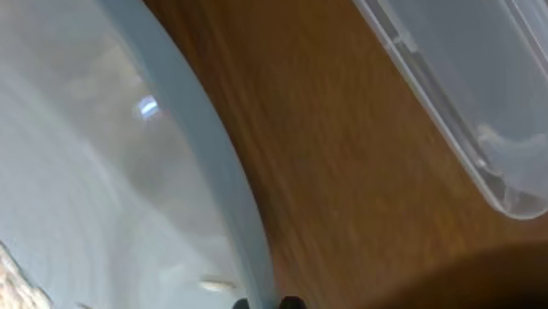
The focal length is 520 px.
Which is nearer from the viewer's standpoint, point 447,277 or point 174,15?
point 174,15

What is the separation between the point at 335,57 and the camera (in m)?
0.247

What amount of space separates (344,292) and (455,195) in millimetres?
76

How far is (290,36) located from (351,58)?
0.032m

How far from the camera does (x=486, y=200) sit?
0.275 metres

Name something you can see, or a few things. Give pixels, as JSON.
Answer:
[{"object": "round white plate", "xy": [0, 140]}]

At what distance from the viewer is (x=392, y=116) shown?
0.844 feet

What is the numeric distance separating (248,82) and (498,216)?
152mm

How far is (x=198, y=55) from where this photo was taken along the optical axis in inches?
9.13

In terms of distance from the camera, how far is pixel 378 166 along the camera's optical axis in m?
0.258

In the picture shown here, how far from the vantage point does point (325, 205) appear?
0.253m

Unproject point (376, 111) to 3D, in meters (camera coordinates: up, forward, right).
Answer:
(0.021, 0.255, 0.050)

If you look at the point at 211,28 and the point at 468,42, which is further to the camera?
the point at 468,42

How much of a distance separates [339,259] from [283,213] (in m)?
0.038

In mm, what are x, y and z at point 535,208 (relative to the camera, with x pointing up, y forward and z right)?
(-29, 282, 142)

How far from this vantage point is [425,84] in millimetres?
256

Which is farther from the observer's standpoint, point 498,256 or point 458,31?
point 498,256

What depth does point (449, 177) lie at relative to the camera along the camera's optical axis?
0.879 feet
